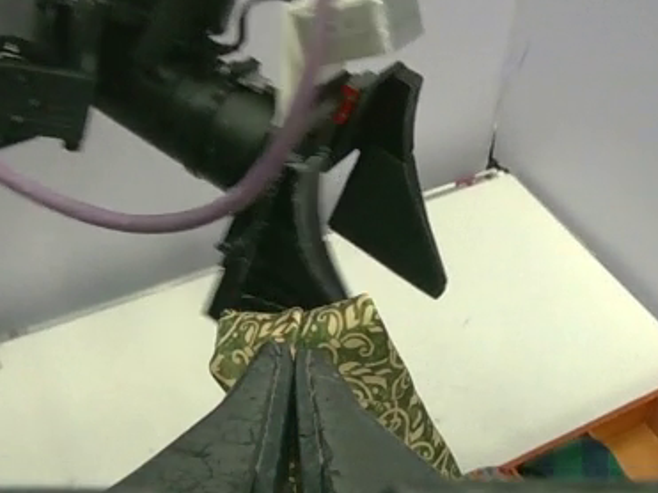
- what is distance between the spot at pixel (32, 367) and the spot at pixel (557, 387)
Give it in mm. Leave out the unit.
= 552
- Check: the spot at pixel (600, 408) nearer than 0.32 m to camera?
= no
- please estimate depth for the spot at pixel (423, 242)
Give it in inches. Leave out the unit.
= 17.0
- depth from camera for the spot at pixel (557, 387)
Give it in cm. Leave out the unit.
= 79.0
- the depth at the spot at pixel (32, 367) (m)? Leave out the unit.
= 0.813
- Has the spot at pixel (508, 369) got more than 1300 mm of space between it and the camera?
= no
